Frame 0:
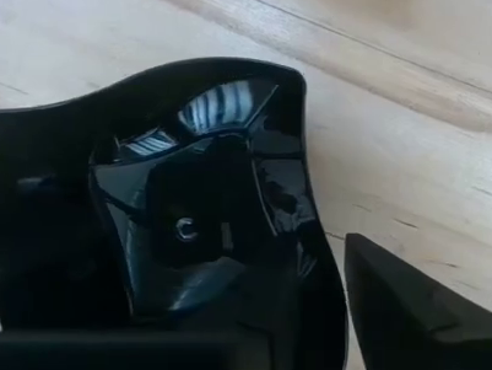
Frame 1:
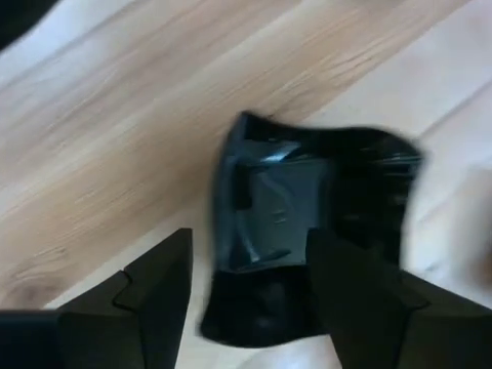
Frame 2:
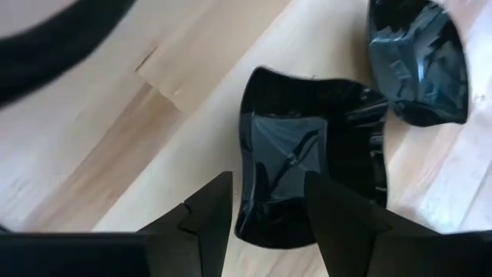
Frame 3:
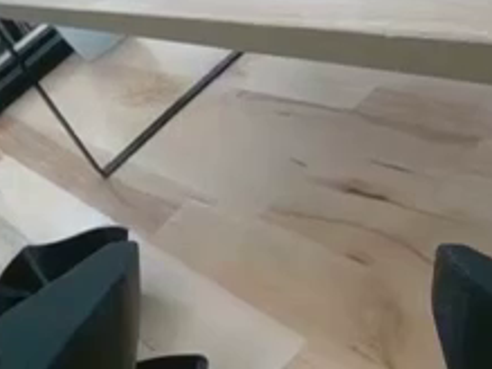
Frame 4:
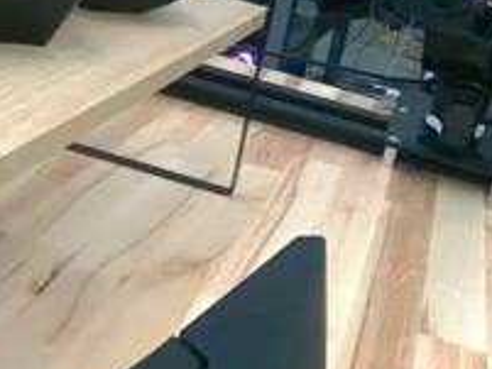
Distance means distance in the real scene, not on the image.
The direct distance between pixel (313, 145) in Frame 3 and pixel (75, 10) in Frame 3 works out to 162 millimetres.
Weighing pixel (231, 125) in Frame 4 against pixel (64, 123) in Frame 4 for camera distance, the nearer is pixel (64, 123) in Frame 4.
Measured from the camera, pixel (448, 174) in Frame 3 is 347 millimetres away.
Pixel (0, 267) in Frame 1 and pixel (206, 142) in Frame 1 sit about 96 millimetres from each other.
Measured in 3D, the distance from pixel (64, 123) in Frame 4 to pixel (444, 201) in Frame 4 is 459 millimetres.
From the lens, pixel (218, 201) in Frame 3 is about 422 millimetres away.
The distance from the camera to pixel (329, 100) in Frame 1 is 158 millimetres.
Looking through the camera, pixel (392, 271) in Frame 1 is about 77 millimetres away.
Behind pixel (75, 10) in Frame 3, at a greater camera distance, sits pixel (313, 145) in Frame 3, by 102 millimetres.
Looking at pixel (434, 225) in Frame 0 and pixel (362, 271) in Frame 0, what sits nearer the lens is pixel (362, 271) in Frame 0.
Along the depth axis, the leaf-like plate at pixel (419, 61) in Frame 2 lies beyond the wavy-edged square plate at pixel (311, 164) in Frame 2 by 35 millimetres.
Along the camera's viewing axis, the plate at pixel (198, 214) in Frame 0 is 106 millimetres out.
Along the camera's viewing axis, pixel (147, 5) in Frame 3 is 269 millimetres out.
